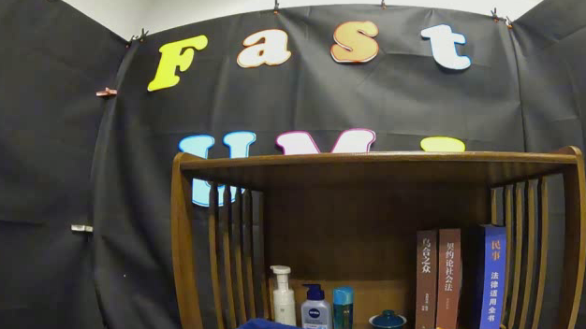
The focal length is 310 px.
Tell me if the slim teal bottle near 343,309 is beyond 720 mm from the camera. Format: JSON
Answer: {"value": false}
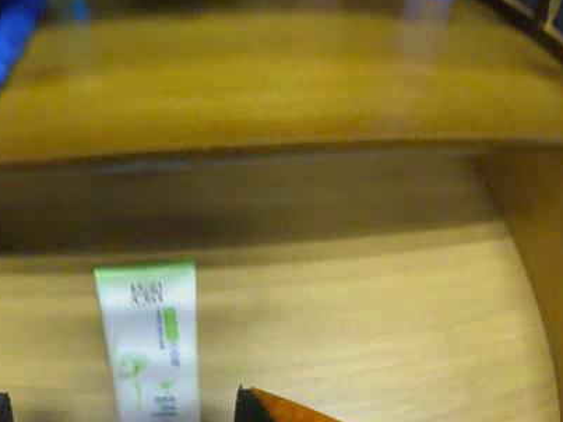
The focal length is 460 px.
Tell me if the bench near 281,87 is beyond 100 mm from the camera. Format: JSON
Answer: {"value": true}
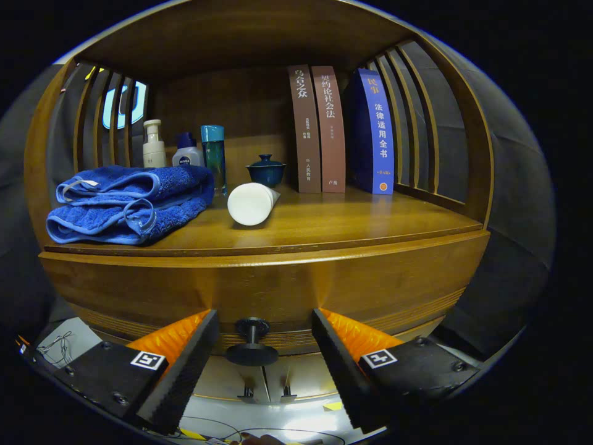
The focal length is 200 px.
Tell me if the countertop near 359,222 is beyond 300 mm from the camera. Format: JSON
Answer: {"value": false}
